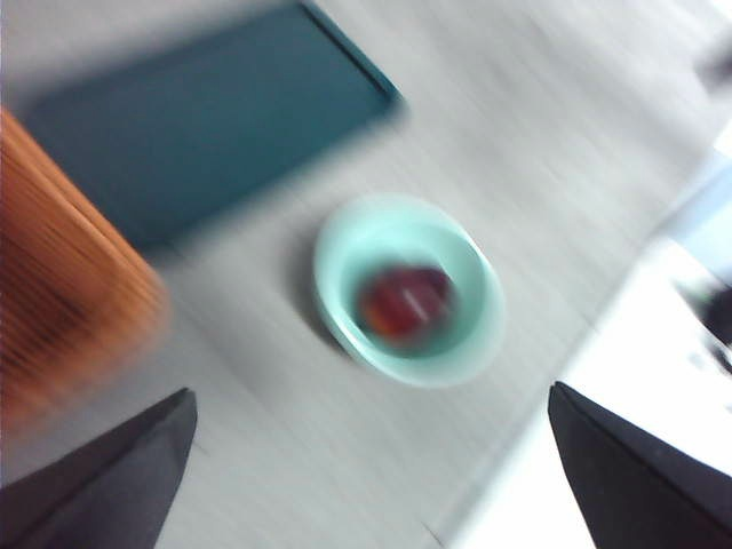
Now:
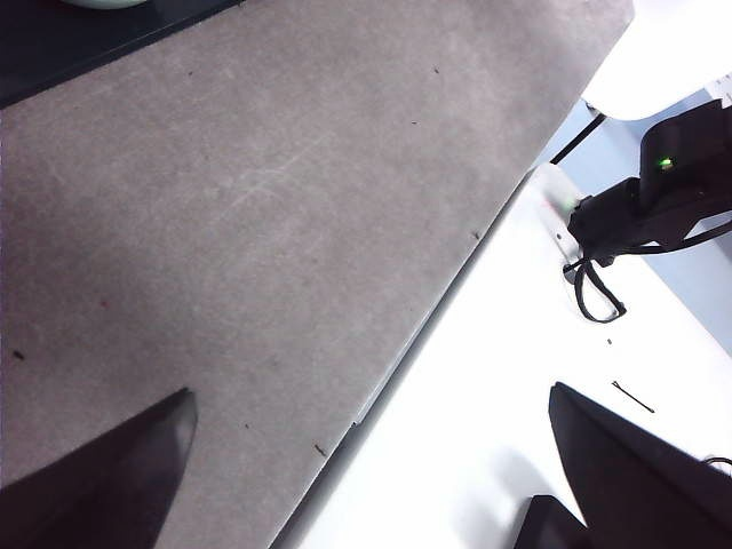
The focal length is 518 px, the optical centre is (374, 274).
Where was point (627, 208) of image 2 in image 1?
out of view
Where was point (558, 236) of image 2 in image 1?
[686, 324]
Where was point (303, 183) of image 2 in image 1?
hidden
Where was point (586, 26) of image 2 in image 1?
[712, 98]
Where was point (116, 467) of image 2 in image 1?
on the gripper
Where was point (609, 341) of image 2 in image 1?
out of view
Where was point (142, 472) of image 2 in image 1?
on the gripper
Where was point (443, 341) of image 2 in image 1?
hidden
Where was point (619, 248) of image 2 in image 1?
out of view
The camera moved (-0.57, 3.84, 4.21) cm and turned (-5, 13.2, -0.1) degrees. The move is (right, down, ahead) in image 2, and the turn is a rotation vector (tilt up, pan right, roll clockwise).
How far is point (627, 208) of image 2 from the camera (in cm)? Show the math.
Same point in image 1: out of view, so can't triangulate
Depth by eye ≈ 44.7 cm
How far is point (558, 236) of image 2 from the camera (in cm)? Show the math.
Same point in image 1: (686, 324)
Lens distortion: small
Corrected for the turn = (686, 324) rotated by (5, -13.2, 0.1) degrees = (540, 276)
Disparity in y = 276 − 236 = 40 px
Pixels from centre = 276 − 274 = 2 px
Depth = (focal length × move down − pixels from centre × move ahead) / disparity = (518 × 3.84 − 2 × 4.21) / 40 = (1989.12 − 8.42) / 40 = 1980.7 / 40 = 49.5 cm
